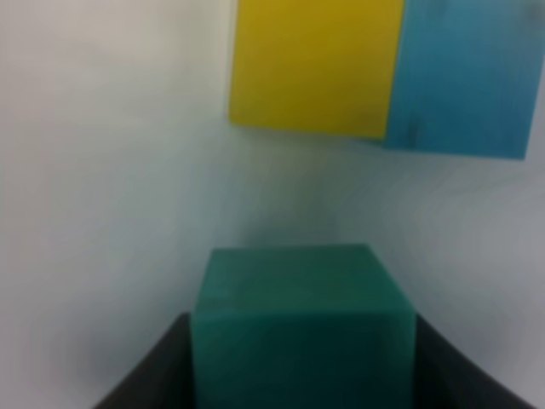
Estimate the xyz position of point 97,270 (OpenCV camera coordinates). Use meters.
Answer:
(-0.058, 0.021, 0.174)

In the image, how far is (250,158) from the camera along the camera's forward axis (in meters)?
0.172

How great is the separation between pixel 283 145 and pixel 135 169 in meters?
0.050

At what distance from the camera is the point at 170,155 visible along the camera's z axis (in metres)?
0.171

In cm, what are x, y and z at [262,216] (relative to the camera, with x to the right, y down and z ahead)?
(-0.3, 0.3, 17.6)

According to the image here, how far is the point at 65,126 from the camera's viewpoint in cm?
16.4

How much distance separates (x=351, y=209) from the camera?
181 millimetres

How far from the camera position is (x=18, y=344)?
0.573 ft

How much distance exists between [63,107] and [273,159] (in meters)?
0.069

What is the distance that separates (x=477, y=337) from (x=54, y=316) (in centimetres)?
15.4

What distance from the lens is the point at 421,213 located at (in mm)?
183

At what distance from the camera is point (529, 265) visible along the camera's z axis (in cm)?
19.6

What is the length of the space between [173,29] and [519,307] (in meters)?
0.163

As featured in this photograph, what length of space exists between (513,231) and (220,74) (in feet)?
0.396

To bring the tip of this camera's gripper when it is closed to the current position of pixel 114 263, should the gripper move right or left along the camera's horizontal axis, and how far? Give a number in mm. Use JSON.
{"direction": "left", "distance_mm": 57}

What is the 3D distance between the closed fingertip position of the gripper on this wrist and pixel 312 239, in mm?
66

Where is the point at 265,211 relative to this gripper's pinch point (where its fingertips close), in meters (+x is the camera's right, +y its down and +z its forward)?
(-0.007, -0.029, 0.057)

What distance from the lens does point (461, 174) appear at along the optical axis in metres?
0.183

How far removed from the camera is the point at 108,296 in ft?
0.577

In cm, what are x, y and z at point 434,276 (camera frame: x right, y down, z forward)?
(6.1, 2.5, 19.1)

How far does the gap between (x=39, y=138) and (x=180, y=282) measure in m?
0.065
